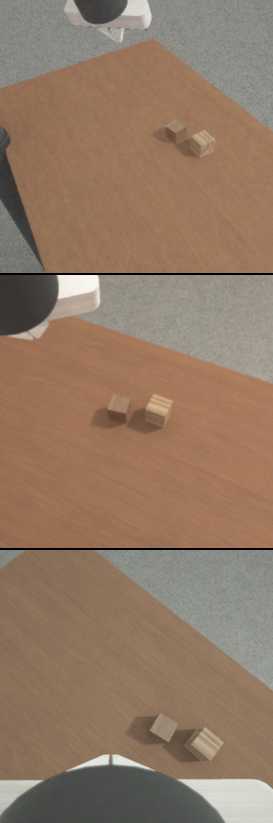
**Determine the left-right offset of the cube near (162, 728) from the fingertips.
1) left: 8 cm
2) right: 8 cm**
2

**Would the cube near (162, 728) remain out ahead of the end effector after it moves 30 cm forward?
1) Yes
2) No**
2

